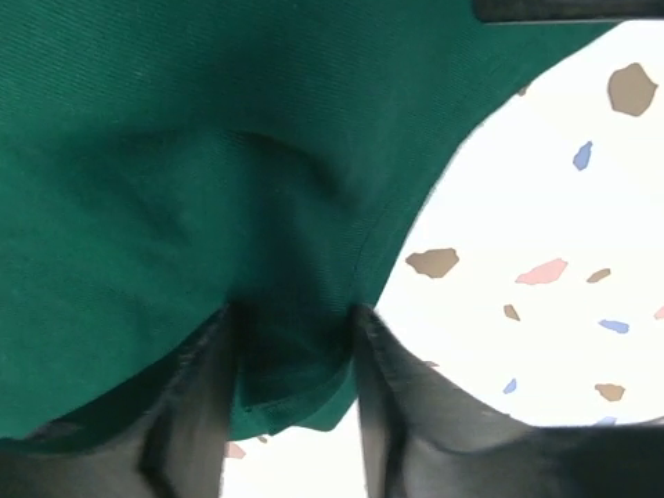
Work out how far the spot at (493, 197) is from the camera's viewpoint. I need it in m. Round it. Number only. 0.19
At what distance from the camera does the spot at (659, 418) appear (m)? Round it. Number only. 0.27
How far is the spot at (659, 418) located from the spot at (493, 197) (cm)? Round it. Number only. 16
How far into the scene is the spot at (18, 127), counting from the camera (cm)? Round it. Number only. 12
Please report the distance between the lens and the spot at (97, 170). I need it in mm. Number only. 131
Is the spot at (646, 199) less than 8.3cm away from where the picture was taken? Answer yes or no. no
